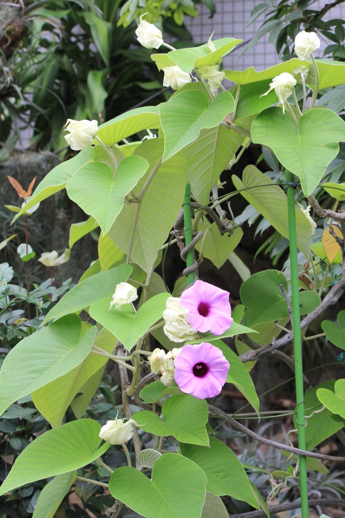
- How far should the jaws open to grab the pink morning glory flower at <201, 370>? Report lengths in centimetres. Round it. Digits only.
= 7
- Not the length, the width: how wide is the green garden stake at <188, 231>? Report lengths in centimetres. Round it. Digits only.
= 1
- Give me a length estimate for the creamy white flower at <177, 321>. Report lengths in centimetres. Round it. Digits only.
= 6
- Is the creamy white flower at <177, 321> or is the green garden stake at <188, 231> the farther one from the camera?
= green garden stake
